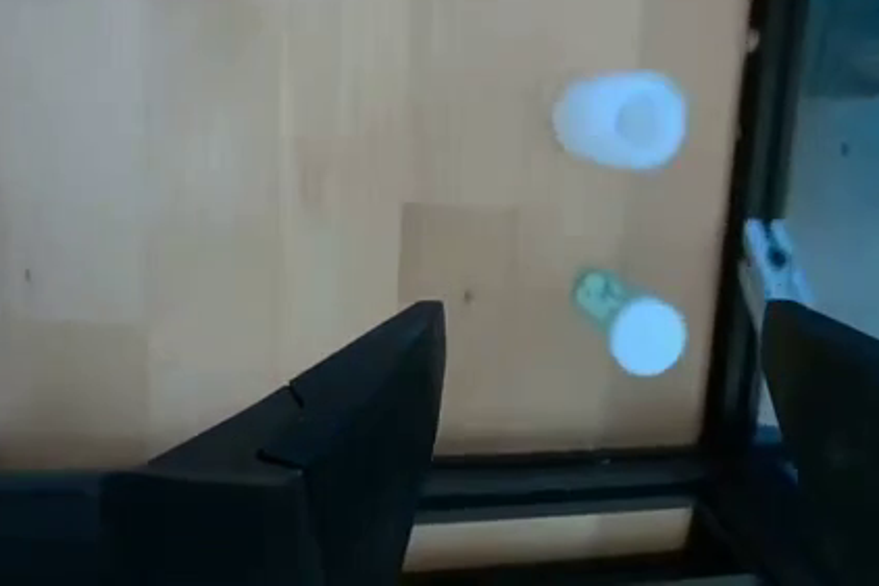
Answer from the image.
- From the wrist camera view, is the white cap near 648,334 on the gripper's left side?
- Nope.
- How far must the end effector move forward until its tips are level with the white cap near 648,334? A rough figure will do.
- Around 11 cm.
